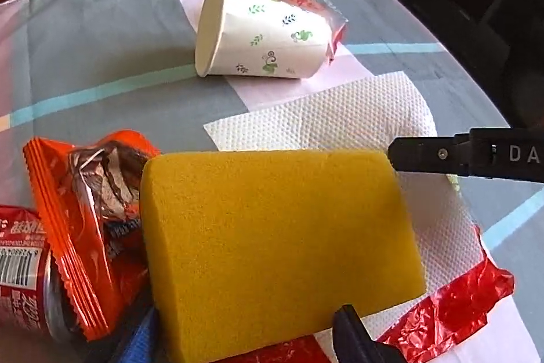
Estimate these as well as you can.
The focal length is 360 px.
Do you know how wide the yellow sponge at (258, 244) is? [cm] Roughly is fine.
about 6 cm
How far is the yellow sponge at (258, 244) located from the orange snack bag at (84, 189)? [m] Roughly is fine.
about 0.07 m
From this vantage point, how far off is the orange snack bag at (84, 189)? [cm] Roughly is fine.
about 12 cm
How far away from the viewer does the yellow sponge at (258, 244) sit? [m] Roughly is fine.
about 0.11 m
